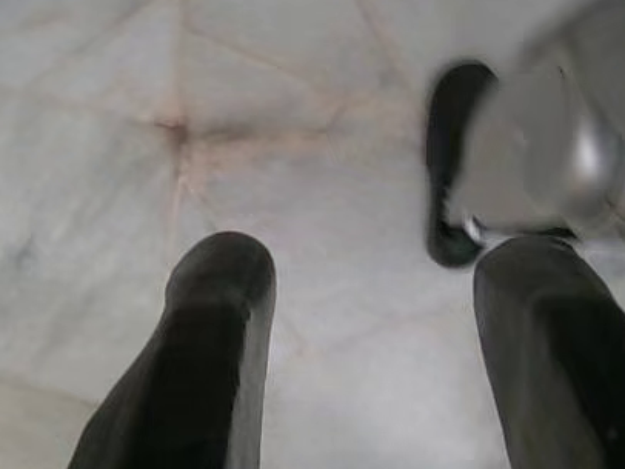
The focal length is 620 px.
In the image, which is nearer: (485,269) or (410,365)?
(485,269)

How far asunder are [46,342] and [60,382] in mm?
47

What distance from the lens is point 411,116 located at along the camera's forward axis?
57.0 centimetres

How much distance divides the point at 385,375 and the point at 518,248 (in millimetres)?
542

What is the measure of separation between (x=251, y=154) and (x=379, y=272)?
6.58 inches

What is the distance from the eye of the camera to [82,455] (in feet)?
0.28

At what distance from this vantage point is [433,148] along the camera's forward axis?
0.57 meters

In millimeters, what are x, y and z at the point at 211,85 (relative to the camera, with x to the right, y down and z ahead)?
(-94, -141, 591)

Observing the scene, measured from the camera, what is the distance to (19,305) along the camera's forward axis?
2.192 feet

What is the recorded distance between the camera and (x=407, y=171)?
22.79 inches

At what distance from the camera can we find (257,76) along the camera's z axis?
58.3 cm

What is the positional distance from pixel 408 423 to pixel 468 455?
7.0 centimetres

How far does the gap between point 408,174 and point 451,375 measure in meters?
0.20

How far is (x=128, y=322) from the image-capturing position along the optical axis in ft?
2.14

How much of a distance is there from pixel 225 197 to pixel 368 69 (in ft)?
0.60

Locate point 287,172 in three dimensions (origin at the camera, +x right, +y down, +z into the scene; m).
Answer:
(-0.023, -0.058, 0.596)

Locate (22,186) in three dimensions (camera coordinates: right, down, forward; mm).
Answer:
(-295, -48, 640)

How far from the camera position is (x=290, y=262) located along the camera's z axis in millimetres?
614

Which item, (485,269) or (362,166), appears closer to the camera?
(485,269)

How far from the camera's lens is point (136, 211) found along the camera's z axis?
0.63 meters
